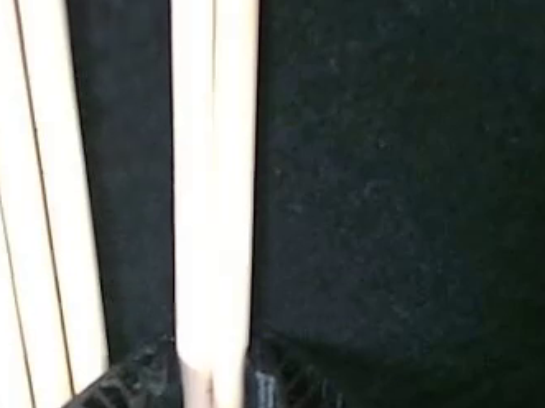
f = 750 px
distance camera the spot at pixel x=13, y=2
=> around 9.9 centimeters
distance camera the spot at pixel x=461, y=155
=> around 11.1 centimeters
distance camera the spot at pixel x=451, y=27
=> around 10.6 centimeters
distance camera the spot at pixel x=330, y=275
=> around 11.4 centimeters
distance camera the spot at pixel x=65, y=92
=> around 10.2 centimeters
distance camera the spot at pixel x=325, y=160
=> around 10.9 centimeters
